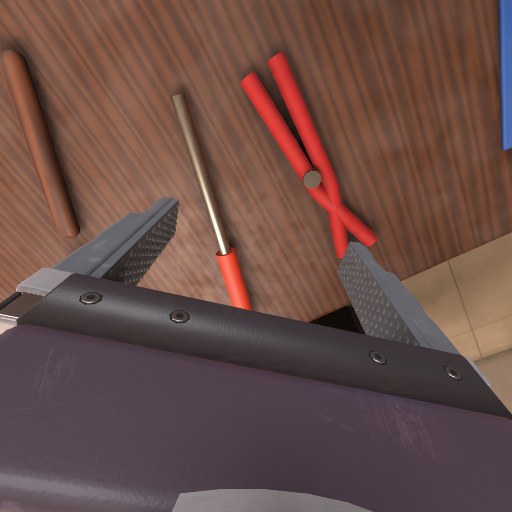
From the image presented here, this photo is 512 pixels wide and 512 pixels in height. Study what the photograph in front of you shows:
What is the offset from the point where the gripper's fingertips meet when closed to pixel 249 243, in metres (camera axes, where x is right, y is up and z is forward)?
(-0.012, 0.004, 0.189)

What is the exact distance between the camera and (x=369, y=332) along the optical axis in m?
0.14

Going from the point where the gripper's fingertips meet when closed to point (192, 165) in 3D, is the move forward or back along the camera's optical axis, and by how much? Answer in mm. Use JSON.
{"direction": "forward", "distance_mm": 132}

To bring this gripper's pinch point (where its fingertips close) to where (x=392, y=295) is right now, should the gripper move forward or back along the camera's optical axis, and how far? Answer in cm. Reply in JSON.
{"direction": "back", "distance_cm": 5.5}

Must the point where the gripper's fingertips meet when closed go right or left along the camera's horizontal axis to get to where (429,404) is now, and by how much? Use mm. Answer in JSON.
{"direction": "right", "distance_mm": 34}

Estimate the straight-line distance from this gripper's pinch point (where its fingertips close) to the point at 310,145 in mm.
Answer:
167

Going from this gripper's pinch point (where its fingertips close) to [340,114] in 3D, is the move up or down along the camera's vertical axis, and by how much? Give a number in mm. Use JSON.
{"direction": "up", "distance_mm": 139}

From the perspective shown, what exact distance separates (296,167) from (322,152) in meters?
0.03

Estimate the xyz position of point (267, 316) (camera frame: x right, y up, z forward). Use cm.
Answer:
(0.3, -1.6, 7.6)

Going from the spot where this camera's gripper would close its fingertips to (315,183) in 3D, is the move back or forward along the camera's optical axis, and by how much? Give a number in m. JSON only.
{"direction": "forward", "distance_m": 0.130}

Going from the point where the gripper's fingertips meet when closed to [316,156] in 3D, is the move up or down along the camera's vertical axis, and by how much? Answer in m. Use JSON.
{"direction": "up", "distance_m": 0.095}

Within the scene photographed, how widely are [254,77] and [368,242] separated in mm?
223

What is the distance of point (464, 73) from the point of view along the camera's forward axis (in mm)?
285

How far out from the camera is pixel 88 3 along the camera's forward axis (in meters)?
0.27

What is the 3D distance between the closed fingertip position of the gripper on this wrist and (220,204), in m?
0.18

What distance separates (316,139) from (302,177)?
0.136 ft

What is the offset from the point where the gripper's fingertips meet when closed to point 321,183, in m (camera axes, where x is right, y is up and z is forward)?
(0.071, 0.071, 0.139)

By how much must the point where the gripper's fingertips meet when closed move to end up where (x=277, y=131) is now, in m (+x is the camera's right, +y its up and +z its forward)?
(0.019, 0.118, 0.112)

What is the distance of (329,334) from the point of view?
0.08m

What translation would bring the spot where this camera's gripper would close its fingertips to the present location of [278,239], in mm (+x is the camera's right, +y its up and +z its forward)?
(25, 10, 185)
